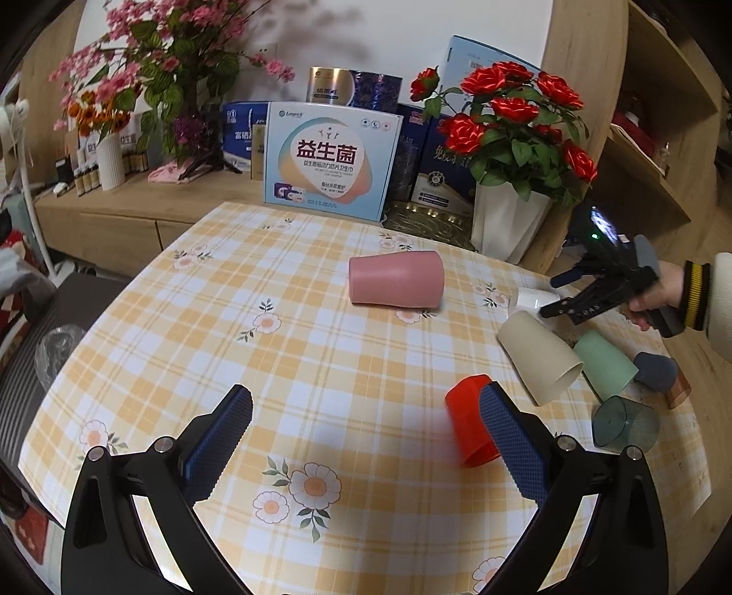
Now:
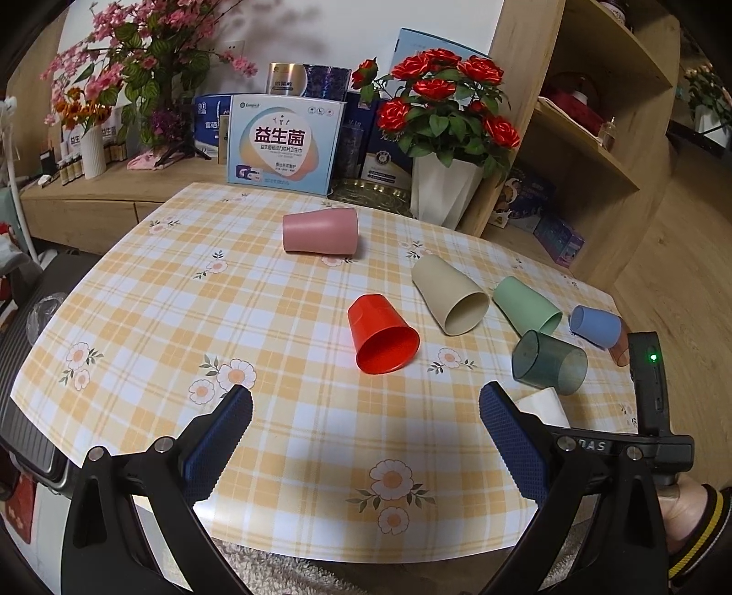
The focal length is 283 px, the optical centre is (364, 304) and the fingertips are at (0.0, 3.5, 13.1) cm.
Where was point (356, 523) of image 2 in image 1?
out of view
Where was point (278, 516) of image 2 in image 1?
out of view
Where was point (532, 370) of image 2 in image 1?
[617, 439]
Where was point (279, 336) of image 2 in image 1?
[363, 428]
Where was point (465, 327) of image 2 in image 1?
[555, 395]
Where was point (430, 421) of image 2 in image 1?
[528, 510]
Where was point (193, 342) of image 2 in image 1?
[249, 437]
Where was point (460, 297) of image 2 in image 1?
[563, 371]
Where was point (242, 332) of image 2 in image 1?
[314, 424]
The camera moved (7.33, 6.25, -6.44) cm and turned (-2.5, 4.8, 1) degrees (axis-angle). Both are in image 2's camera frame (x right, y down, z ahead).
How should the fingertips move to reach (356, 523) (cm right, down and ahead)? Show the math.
In image 1: out of view, so can't triangulate
Estimated depth ≈ 17.5 cm
Right of the camera ≈ -0.6 cm
Down from the camera ≈ 17.5 cm
From the fingertips = (right, down, depth) - fingertips = (-0.6, 17.5, 17.5) - (0.0, 3.5, 13.1) = (-0.6, 14.0, 4.4) cm
Between the fingers? no
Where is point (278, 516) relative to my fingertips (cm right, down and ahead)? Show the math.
In image 1: out of view, so can't triangulate
Estimated depth ≈ 16.6 cm
Right of the camera ≈ -6.6 cm
Down from the camera ≈ 16.4 cm
From the fingertips = (right, down, depth) - fingertips = (-6.6, 16.4, 16.6) - (0.0, 3.5, 13.1) = (-6.6, 12.9, 3.5) cm
Between the fingers? no
